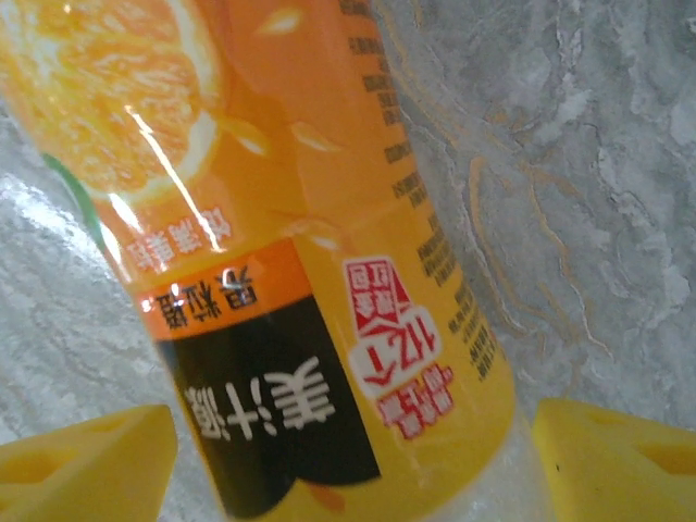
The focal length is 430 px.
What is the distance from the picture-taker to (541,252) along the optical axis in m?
0.115

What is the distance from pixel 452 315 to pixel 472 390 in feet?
0.039

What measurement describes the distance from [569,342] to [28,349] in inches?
5.99

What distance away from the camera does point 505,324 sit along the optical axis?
4.73 inches

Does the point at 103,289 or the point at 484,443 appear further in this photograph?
the point at 103,289

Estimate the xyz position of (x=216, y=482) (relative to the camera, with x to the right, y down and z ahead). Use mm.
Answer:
(-20, 34, 65)

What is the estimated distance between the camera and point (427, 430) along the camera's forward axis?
60mm

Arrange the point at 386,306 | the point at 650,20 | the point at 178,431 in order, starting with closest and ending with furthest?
the point at 386,306, the point at 650,20, the point at 178,431

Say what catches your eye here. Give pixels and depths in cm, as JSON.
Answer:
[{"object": "orange juice bottle", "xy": [272, 218], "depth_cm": 5.2}]

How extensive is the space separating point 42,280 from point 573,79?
0.479 feet

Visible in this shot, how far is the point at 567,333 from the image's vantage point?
12.2 centimetres

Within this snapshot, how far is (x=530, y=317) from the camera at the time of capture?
0.120 m

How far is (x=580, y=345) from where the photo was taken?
12.3cm

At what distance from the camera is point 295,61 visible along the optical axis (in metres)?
0.051

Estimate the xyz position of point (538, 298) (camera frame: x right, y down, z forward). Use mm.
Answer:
(53, 10, 119)

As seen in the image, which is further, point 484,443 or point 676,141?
point 676,141

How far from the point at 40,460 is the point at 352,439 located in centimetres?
5.5

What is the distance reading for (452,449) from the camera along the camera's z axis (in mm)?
62
